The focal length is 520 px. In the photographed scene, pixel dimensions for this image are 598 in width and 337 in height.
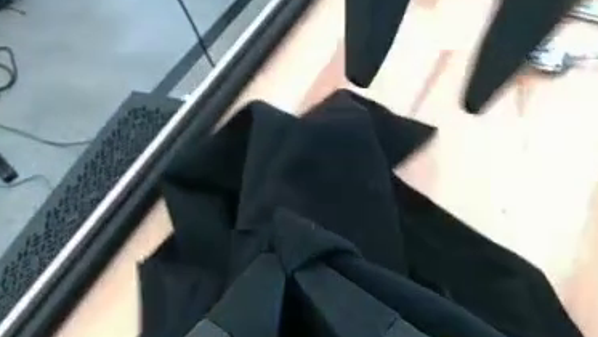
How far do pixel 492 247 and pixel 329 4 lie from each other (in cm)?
30.7

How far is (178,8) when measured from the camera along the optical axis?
221.5 cm

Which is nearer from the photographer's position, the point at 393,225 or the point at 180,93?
the point at 393,225

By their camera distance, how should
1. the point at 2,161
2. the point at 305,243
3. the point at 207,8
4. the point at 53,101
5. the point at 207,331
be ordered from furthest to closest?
the point at 207,8, the point at 53,101, the point at 2,161, the point at 305,243, the point at 207,331

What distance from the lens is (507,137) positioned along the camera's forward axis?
1.299ft

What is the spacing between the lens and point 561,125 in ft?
1.303

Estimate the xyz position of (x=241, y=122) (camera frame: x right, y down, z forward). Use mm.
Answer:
(-39, -30, 345)

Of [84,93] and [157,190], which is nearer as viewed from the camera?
[157,190]

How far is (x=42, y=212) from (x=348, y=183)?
0.669 m

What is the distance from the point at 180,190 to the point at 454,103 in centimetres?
22.4

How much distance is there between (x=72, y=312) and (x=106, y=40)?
201.5 centimetres

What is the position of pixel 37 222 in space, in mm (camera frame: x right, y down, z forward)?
(-417, 85, 783)

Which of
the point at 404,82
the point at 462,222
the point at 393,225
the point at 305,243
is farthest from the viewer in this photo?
the point at 404,82

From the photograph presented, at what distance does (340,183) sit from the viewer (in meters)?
0.294

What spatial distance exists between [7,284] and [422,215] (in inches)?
25.24

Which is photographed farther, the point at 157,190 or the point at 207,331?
the point at 157,190

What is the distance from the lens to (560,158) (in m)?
0.379

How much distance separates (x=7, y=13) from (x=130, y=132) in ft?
6.438

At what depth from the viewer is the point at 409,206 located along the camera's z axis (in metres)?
0.353

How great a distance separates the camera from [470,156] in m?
0.387

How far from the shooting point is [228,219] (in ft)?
1.111

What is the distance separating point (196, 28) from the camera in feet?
6.856

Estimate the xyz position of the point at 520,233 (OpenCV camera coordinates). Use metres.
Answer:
(0.138, 0.041, 0.343)
